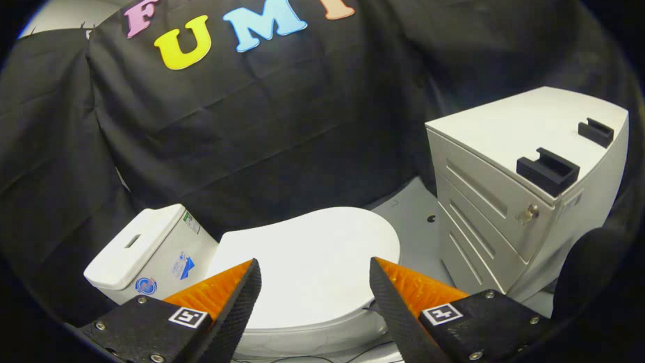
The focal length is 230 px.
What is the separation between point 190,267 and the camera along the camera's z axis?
448mm

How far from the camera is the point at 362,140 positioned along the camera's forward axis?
3.656 feet

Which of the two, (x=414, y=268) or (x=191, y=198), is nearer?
(x=414, y=268)

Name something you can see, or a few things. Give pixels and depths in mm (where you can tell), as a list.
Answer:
- white tank (149,252): 348 mm
- white drawer cabinet (520,186)

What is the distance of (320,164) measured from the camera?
3.629 ft

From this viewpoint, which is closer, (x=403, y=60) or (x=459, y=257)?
(x=459, y=257)

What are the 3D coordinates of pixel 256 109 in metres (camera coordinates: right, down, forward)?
(-0.302, -0.372, 0.956)

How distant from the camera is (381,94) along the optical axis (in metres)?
1.051

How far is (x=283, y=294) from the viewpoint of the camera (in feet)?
1.138

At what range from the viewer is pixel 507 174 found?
0.734ft

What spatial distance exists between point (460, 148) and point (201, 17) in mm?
1294

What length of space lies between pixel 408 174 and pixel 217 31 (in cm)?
137.0

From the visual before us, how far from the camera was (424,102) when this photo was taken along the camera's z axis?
1.061 metres

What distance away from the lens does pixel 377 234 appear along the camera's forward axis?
1.393 feet

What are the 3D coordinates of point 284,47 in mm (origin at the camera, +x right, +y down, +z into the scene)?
(-175, -709, 875)

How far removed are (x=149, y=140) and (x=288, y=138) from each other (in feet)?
2.385

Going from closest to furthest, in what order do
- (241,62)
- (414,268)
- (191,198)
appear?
(414,268) < (241,62) < (191,198)

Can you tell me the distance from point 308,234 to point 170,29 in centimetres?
131.0
